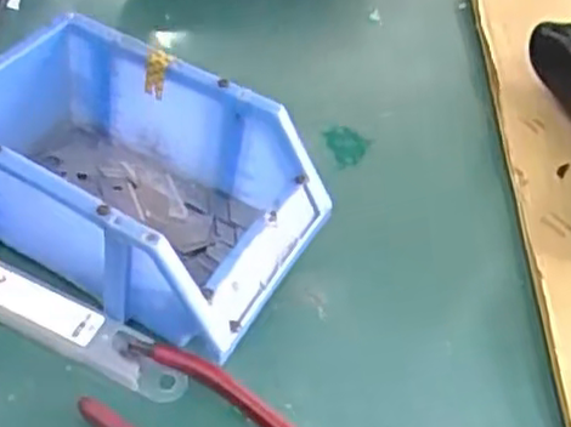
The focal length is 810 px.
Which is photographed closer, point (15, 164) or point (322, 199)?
point (15, 164)

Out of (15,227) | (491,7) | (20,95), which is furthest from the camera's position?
(491,7)

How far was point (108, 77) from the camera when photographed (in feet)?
1.474

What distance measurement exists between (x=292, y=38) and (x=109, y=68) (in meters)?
0.188

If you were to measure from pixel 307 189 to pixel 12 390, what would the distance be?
177 mm

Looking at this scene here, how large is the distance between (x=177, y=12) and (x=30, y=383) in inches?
13.32

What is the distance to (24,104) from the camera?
1.565 ft

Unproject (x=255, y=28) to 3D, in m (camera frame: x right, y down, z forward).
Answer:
(-0.022, -0.140, 0.602)

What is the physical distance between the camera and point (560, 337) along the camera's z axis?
42.3cm

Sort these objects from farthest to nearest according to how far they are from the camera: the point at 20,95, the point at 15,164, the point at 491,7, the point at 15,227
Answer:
the point at 491,7 > the point at 20,95 > the point at 15,227 > the point at 15,164

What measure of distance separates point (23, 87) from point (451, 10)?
342 mm

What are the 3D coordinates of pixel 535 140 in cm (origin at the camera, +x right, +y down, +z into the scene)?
(15.8, -4.7, 52.8)

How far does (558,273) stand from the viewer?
0.454 metres

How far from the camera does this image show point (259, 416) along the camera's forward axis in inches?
14.41

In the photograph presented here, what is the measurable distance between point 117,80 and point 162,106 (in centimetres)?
3.0

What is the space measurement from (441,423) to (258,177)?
156mm

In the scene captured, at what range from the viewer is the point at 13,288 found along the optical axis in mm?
388

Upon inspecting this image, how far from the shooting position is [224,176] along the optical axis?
0.460 m

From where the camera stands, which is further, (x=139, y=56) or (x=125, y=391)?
(x=139, y=56)

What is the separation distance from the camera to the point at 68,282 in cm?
40.5

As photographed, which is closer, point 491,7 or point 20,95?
point 20,95

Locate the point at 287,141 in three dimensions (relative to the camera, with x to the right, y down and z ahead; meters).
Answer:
(0.001, -0.038, 0.420)

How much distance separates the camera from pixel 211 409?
37.6 centimetres
